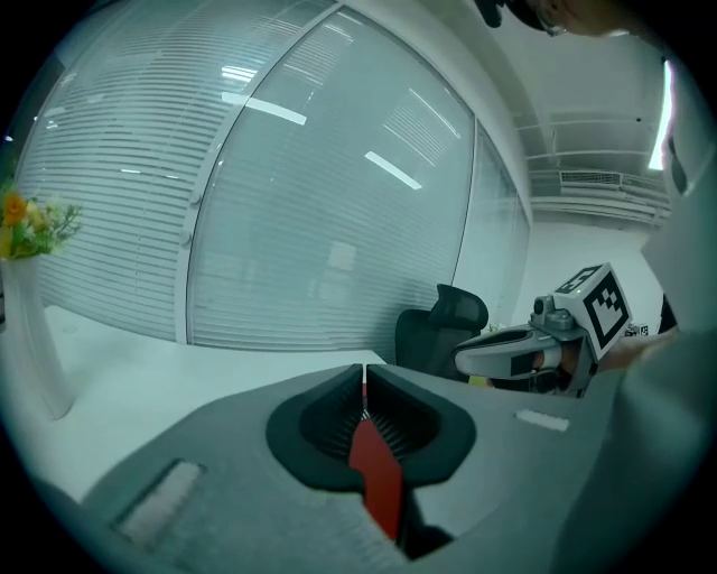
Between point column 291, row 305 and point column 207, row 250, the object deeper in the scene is point column 291, row 305.
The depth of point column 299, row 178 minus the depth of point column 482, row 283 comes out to -66 centimetres.
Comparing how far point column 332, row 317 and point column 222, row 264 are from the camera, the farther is point column 332, row 317.
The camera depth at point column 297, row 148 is 39 centimetres.
